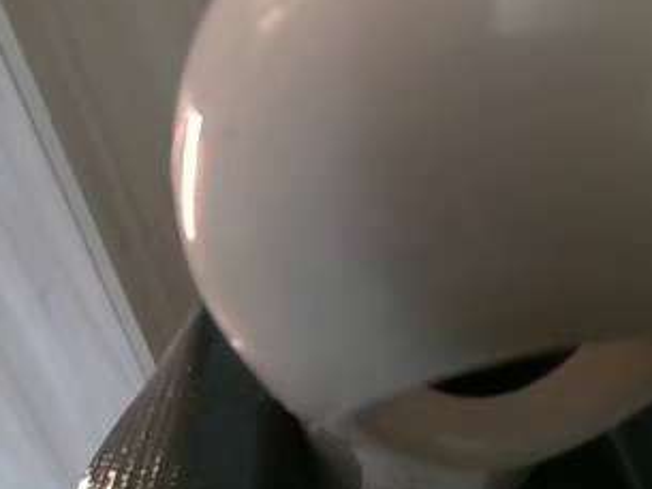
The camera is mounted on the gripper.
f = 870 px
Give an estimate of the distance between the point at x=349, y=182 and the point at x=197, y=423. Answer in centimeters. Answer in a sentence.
A straight line from the point at x=349, y=182 to the point at x=197, y=423 would be 2.2 centimeters long.

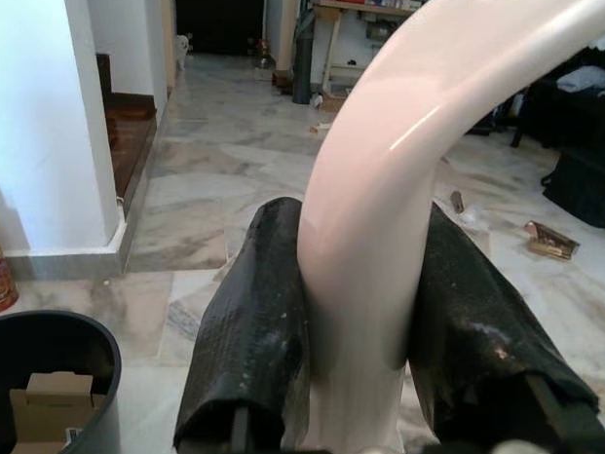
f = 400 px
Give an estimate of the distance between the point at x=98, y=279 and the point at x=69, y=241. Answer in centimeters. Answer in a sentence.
A straight line from the point at x=98, y=279 to the point at x=69, y=241 would be 12.5 centimeters long.

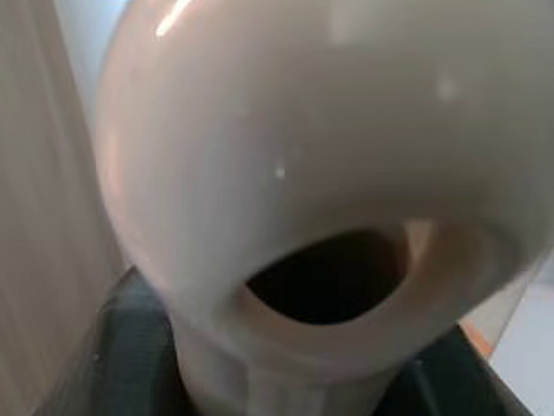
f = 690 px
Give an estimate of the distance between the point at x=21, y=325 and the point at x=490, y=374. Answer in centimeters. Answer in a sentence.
A straight line from the point at x=21, y=325 to the point at x=490, y=374 would be 75.3 centimeters long.

